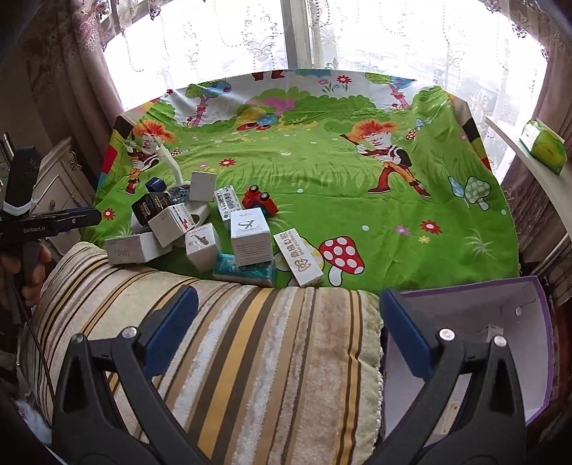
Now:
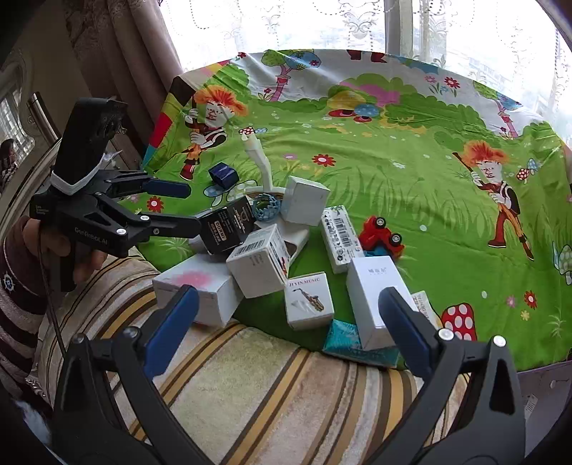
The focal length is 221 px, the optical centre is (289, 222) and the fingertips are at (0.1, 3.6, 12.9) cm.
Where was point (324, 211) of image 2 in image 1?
[217, 191]
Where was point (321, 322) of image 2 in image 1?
[209, 253]
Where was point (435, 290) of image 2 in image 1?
[312, 230]
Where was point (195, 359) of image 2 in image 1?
[126, 283]
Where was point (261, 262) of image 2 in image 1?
[167, 217]
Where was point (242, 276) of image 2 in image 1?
[157, 230]
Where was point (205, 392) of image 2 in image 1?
[129, 296]
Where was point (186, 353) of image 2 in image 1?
[121, 281]
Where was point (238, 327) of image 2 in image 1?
[158, 270]
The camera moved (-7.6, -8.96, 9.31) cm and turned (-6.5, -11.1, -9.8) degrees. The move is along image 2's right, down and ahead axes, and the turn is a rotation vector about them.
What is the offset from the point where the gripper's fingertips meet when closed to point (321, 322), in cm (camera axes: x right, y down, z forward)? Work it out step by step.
Match in image 1: (209, 253)
Lens distortion: small
With the camera's turn undone = (209, 253) rotated by (6.5, 11.1, 9.8) degrees = (253, 217)
Shift in y = 217 - 322 = -105 px
Pixels from centre = 217 - 222 = -5 px
Depth = (focal length * move down - pixels from centre * move ahead) / shift = (221 * (-8.96) - (-5) * 9.31) / (-105) = (-1980.16 - (-46.55)) / (-105) = -1933.61 / (-105) = 18.4 cm
Right of the camera ≈ 2.9 cm
Down from the camera ≈ 9.1 cm
From the fingertips = (right, down, depth) - fingertips = (2.9, 9.1, 18.4) - (0.1, 3.6, 12.9) = (2.8, 5.5, 5.5) cm
Is that point where the fingertips would close? no
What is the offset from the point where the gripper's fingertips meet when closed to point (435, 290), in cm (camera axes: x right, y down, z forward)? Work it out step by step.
Match in image 1: (312, 230)
Lens distortion: too large to triangulate
Depth by eye ≈ 19.8 cm
Right of the camera ≈ 16.4 cm
Down from the camera ≈ 7.7 cm
From the fingertips = (right, down, depth) - fingertips = (16.4, 7.7, 19.8) - (0.1, 3.6, 12.9) = (16.3, 4.1, 6.9) cm
Is that point where the fingertips would close? no
